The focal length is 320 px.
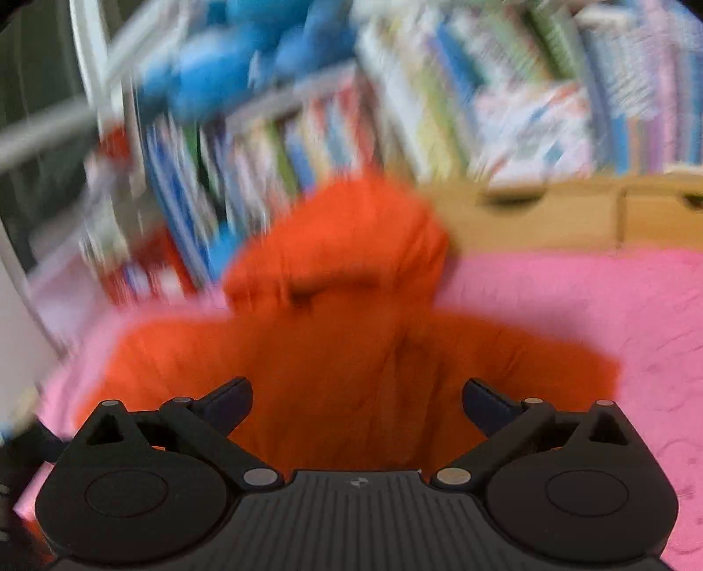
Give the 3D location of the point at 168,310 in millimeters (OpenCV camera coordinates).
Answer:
(-346, 15, 528)

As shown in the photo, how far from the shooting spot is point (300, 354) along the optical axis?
25.2 centimetres

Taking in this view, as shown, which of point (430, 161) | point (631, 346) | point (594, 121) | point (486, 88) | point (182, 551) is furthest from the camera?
point (430, 161)

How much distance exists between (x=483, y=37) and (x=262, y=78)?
10.74 inches

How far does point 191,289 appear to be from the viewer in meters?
0.51

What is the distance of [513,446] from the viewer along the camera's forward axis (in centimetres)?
6.4

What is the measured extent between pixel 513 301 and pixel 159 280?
0.57 meters

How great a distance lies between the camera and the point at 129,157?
0.41m

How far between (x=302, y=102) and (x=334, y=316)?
0.26m

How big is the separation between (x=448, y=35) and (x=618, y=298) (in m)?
0.33

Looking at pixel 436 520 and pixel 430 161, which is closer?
pixel 436 520

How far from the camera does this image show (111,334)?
1.751 ft

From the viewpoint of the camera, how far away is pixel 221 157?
0.40 meters

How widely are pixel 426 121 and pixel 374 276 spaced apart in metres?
0.22

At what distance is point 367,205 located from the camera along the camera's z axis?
0.31 metres

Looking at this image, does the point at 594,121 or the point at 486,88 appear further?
the point at 486,88

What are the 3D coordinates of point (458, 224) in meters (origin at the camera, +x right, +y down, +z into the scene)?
(0.105, -0.082, 0.329)

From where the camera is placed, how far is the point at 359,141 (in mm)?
320

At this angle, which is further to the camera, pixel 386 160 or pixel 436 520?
pixel 386 160

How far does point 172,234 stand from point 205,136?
17.0 centimetres

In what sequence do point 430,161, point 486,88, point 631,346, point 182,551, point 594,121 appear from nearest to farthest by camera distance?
point 182,551, point 631,346, point 594,121, point 486,88, point 430,161

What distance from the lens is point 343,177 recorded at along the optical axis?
0.34 metres

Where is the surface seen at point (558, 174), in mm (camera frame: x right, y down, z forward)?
(196, -125, 262)
